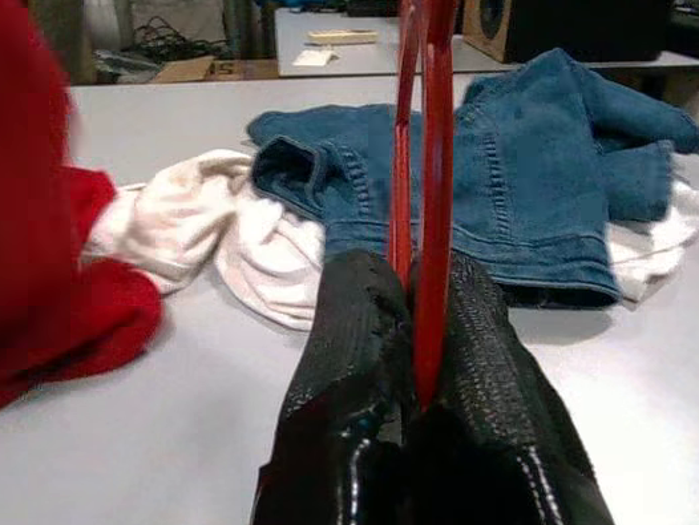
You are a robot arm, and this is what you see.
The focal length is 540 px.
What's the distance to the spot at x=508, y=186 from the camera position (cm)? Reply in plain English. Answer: Measured from the camera, the spot at x=508, y=186 is 34.9cm away.
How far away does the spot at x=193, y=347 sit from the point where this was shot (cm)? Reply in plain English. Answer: The distance between the lens and the spot at x=193, y=347 is 27.7cm.
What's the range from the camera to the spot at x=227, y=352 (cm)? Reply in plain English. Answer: The camera depth at the spot at x=227, y=352 is 27.4cm.
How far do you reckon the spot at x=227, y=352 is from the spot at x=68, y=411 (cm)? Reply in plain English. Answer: The segment joining the spot at x=227, y=352 and the spot at x=68, y=411 has a length of 7.2cm.
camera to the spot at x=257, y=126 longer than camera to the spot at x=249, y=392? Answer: Yes.
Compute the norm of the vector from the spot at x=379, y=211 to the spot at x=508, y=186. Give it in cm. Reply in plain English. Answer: The spot at x=379, y=211 and the spot at x=508, y=186 are 9.4cm apart.
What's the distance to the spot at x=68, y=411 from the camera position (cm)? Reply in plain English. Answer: Measured from the camera, the spot at x=68, y=411 is 24.4cm away.
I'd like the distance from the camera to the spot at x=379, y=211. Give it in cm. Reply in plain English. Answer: The estimated depth of the spot at x=379, y=211 from the camera is 31.7cm.
